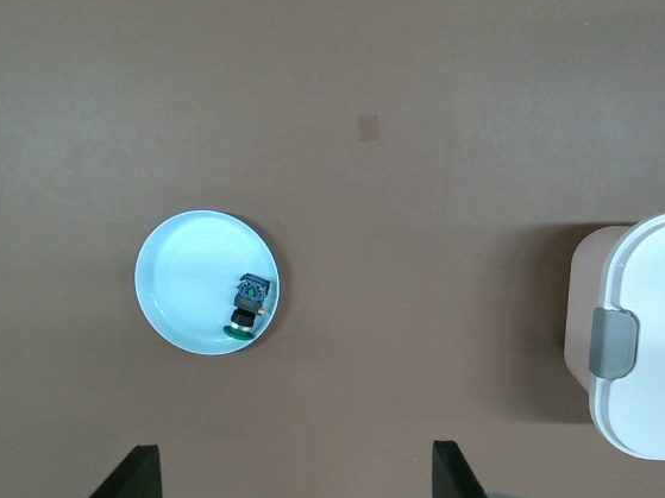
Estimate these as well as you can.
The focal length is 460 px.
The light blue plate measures 18.8 cm across.
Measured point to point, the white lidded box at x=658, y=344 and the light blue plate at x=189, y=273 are 51.4 cm apart.
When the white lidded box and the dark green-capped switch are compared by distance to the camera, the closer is the white lidded box.
